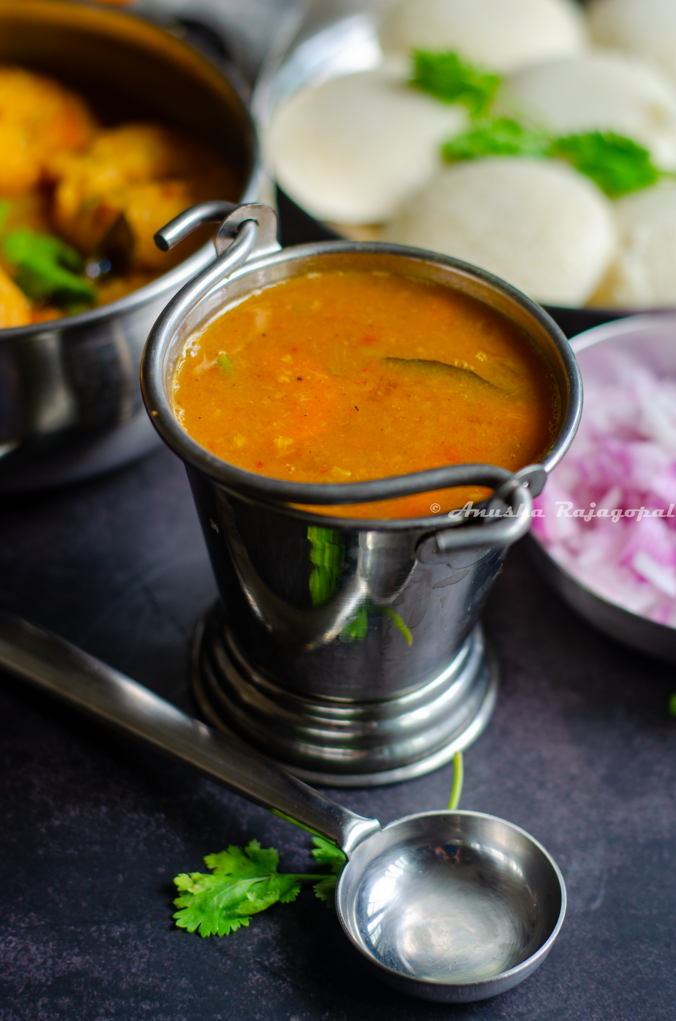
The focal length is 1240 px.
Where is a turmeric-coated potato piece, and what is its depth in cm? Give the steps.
Position in the image: (128, 186)
Opposite edges: (54, 208), (224, 163)
Apparent span = √((224 - 54)² + (208 - 163)²) = 176 px
Physical span ≈ 4.8 cm
Depth = focal length · physical span / apparent span = 1240 · 4.8 / 176 = 33.8 cm
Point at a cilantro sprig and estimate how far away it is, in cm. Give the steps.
Position in the image: (261, 880)
Opposite edges: (174, 917), (462, 792)
Apparent span = √((462 - 174)² + (917 - 792)²) = 314 px
Physical span ≈ 6.2 cm
Depth = focal length · physical span / apparent span = 1240 · 6.2 / 314 = 24.5 cm
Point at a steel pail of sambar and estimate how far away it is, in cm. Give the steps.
Position in the image: (375, 580)
Opposite edges: (269, 208), (375, 780)
Apparent span = √((375 - 269)² + (780 - 208)²) = 582 px
Physical span ≈ 11.3 cm
Depth = focal length · physical span / apparent span = 1240 · 11.3 / 582 = 24.1 cm
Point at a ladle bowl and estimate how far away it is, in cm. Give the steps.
Position in the image: (452, 904)
Opposite edges: (336, 895), (565, 910)
Apparent span = √((565 - 336)² + (910 - 895)²) = 229 px
Physical span ≈ 4.4 cm
Depth = focal length · physical span / apparent span = 1240 · 4.4 / 229 = 23.8 cm
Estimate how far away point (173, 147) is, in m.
0.352
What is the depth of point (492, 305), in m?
0.250
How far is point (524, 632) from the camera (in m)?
0.295
